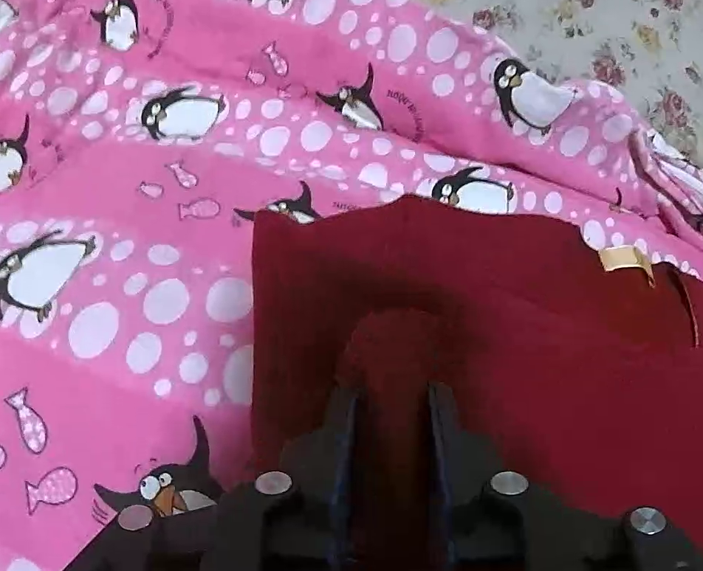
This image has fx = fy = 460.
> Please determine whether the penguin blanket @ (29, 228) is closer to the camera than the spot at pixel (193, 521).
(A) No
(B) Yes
A
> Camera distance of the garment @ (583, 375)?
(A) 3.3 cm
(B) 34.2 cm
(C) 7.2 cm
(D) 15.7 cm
D
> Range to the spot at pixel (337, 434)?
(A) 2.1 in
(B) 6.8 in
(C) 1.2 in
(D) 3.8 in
D
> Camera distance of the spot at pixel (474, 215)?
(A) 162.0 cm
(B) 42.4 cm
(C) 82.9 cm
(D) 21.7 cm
D
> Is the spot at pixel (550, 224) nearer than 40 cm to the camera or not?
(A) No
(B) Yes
B
